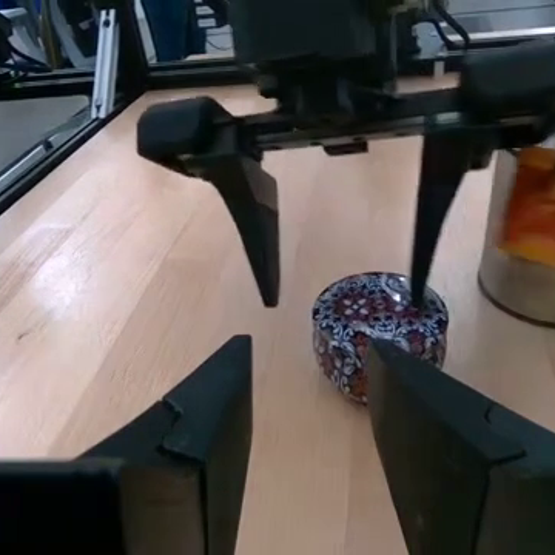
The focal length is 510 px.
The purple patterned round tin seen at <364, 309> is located thirteen centimetres from the end effector's fingertips.
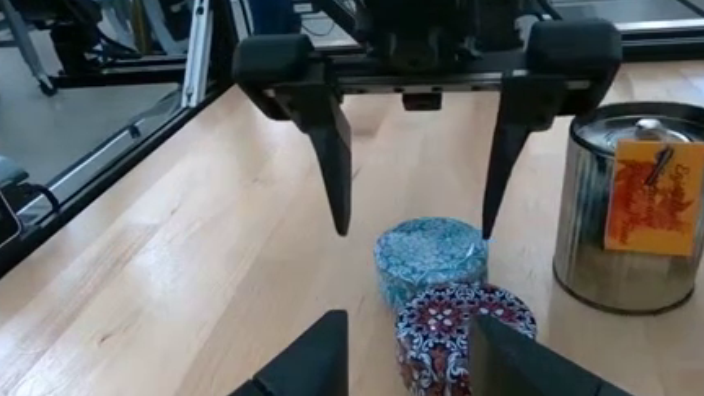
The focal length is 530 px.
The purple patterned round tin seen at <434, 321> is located thirteen centimetres from the end effector's fingertips.
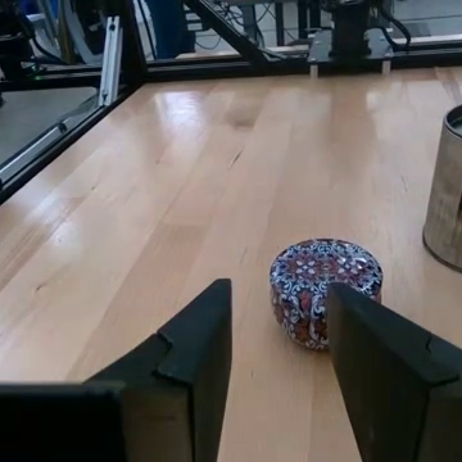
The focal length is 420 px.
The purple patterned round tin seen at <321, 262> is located thirteen centimetres from the end effector's fingertips.
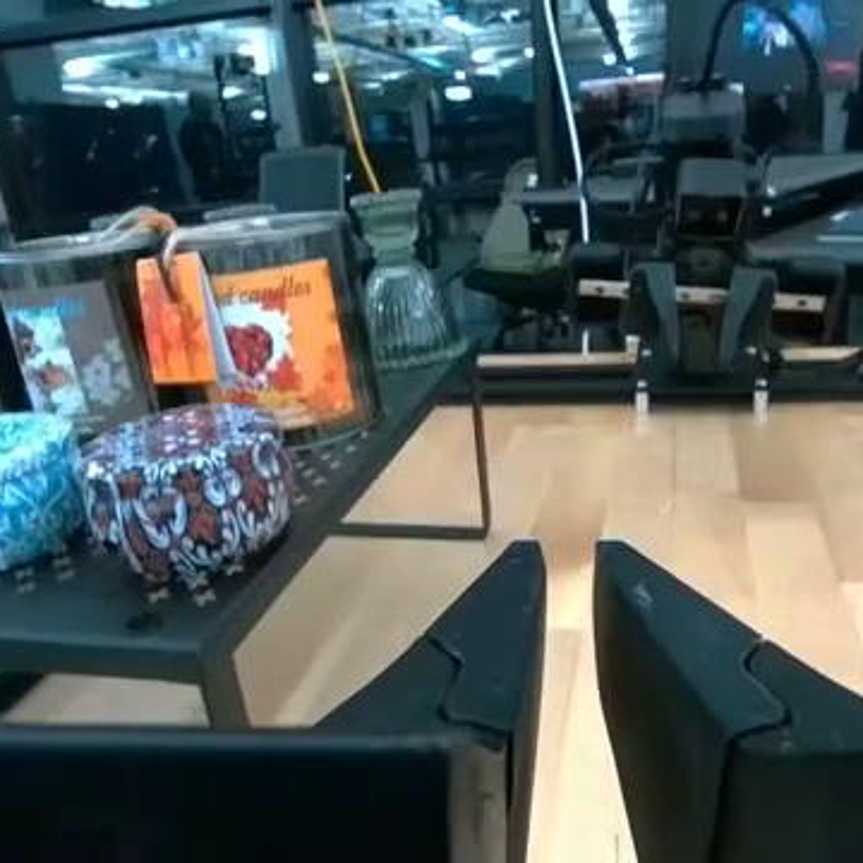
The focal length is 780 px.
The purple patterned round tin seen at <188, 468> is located fifteen centimetres from the end effector's fingertips.
